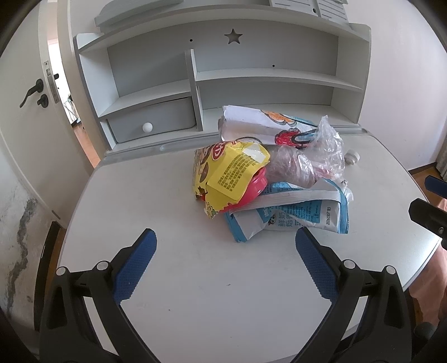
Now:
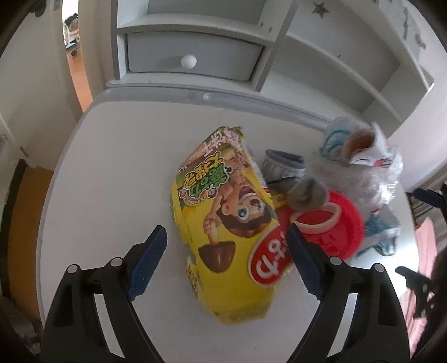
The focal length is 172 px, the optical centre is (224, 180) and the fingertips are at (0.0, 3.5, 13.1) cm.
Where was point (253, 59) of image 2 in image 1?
[189, 109]
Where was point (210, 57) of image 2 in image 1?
[160, 119]
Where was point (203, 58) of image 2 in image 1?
[156, 121]
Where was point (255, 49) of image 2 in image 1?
[185, 101]
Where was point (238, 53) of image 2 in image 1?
[176, 109]
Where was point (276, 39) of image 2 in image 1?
[191, 88]
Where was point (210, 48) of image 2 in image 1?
[157, 113]
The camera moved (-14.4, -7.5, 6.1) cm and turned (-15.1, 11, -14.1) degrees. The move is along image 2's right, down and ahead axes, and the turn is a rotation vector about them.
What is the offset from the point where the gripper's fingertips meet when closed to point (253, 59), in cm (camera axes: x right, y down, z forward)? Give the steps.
Same point in image 1: (189, 109)
Lens distortion: too large to triangulate
Estimated depth ~ 23.7 cm
Right of the camera ~ 5.0 cm
Down from the camera ~ -20.6 cm
From the fingertips = (right, down, depth) - fingertips = (5.0, -20.6, 23.7) - (0.0, 3.5, 13.1) = (5.0, -24.1, 10.6) cm
Between the fingers? no
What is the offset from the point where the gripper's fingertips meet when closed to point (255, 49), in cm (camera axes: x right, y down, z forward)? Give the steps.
Same point in image 1: (185, 101)
Lens distortion: too large to triangulate
Estimated depth ~ 21.6 cm
Right of the camera ~ 5.1 cm
Down from the camera ~ -21.5 cm
From the fingertips = (right, down, depth) - fingertips = (5.1, -21.5, 21.6) - (0.0, 3.5, 13.1) = (5.1, -25.0, 8.5) cm
Between the fingers? no
